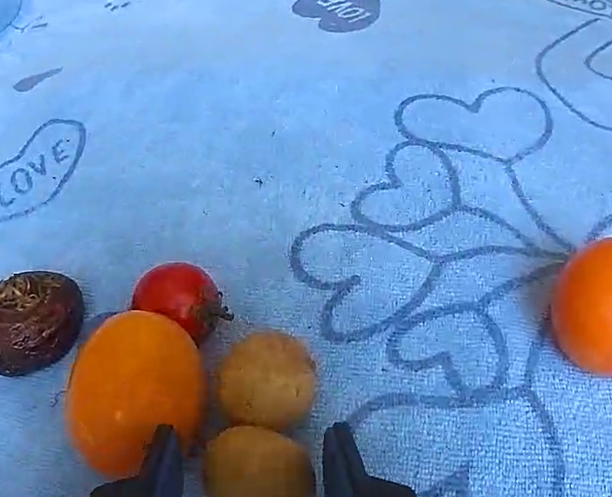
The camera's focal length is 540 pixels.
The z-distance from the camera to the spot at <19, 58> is 36.6 cm.
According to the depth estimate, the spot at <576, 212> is 19.1 cm from the camera.
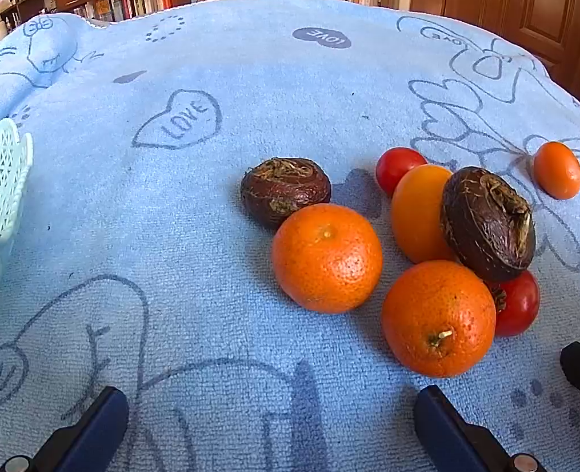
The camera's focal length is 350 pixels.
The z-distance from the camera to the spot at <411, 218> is 13.2 cm.
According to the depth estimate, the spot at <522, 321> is 10.9 cm from the camera.
